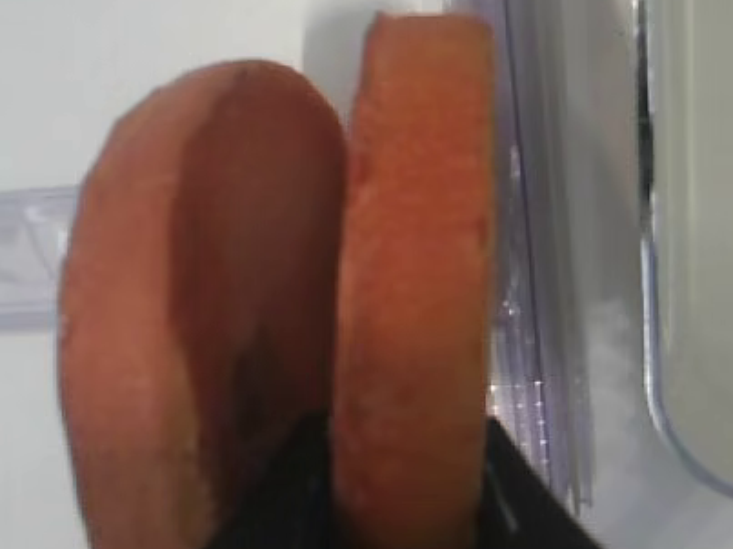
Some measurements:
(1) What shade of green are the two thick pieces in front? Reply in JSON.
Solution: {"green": false, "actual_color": "reddish-orange"}
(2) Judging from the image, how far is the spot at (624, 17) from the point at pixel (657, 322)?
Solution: 6.3 centimeters
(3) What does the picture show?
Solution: Two thick, reddish-orange pieces fill a blurry close-up, with clear plastic and a pale, round-cornered object on a white background behind them.
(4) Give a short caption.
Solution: Orange pieces near clear plastic
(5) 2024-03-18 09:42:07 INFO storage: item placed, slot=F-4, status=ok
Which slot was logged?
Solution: F-4
